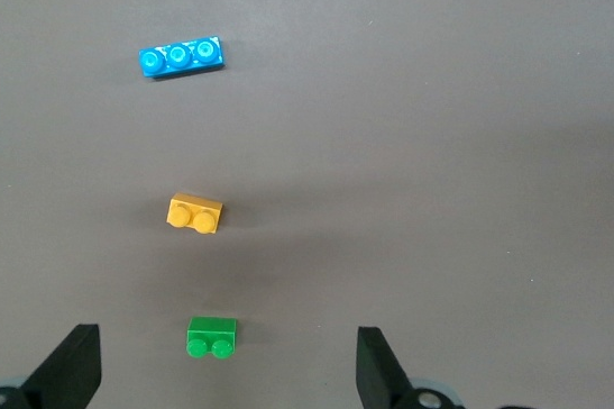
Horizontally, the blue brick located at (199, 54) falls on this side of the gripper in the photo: left
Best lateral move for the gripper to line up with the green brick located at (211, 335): left.
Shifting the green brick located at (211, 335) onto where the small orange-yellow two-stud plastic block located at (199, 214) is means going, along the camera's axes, 0.4 in to the left, 6.4 in up and 1.5 in back.
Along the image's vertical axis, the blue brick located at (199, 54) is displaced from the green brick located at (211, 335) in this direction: up.
